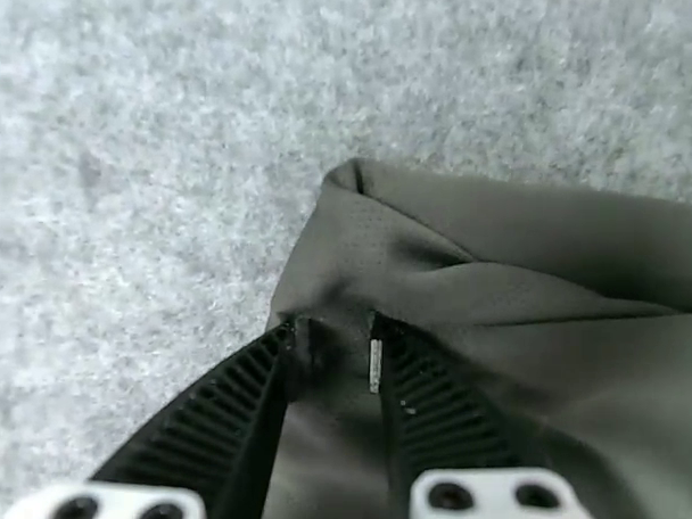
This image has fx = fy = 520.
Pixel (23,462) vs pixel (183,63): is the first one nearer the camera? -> no
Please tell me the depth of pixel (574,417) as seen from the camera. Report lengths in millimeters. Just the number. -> 138
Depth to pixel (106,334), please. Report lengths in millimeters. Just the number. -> 147
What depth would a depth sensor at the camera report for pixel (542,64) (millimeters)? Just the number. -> 132
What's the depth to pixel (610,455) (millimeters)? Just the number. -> 139
